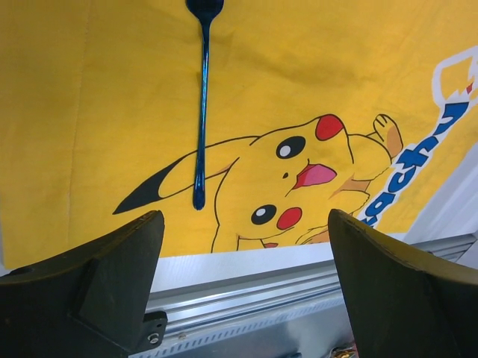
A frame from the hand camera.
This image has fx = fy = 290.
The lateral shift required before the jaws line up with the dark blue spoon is 25 mm to the left.
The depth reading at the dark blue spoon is 175 mm.
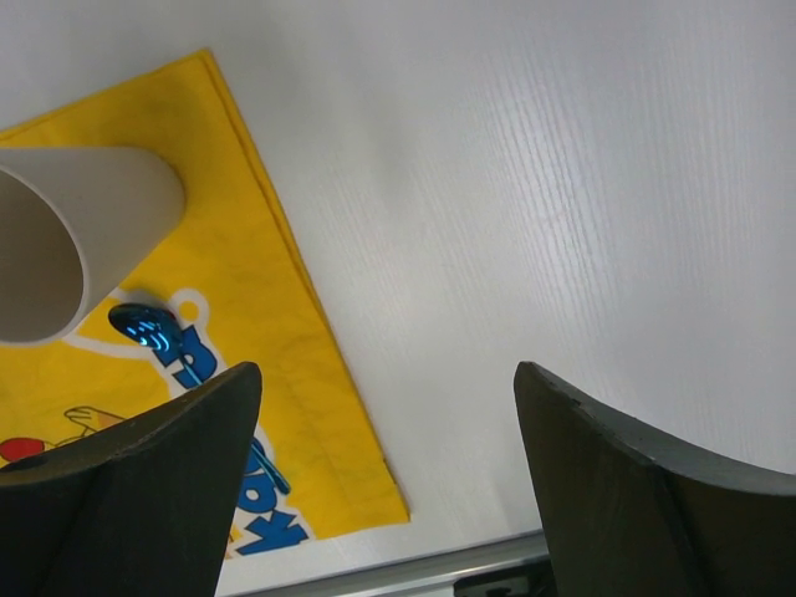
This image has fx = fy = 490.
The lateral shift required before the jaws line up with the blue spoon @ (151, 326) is 168 mm to the left.
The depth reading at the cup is 208 mm.
